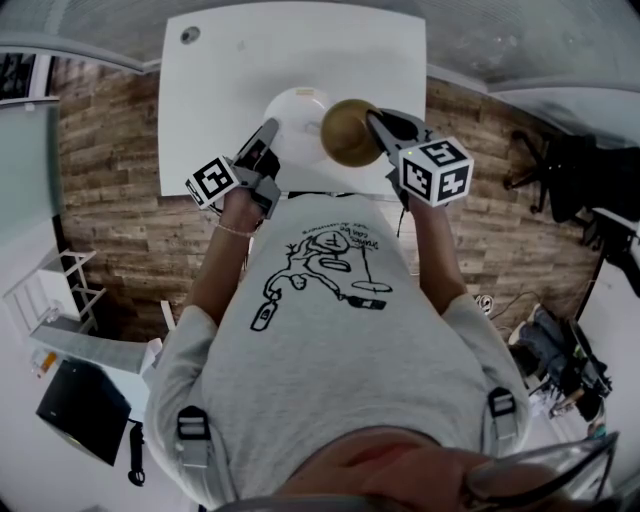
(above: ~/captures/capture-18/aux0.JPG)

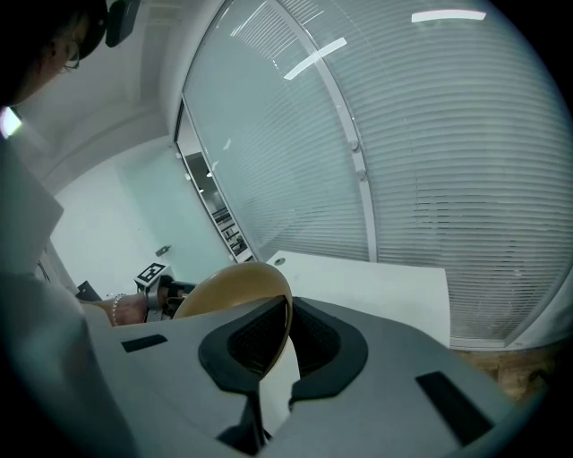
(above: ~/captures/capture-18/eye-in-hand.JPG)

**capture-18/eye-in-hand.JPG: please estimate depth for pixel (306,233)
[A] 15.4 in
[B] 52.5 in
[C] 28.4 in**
[C] 28.4 in

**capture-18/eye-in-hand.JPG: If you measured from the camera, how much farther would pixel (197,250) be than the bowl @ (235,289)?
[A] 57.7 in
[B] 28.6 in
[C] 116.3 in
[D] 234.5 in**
[A] 57.7 in

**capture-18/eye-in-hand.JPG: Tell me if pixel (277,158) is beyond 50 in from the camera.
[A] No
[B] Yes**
[A] No

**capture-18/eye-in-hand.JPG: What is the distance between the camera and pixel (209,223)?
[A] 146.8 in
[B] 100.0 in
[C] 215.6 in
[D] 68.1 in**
[D] 68.1 in

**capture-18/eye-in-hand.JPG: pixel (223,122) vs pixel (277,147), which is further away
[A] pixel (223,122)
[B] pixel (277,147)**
[A] pixel (223,122)

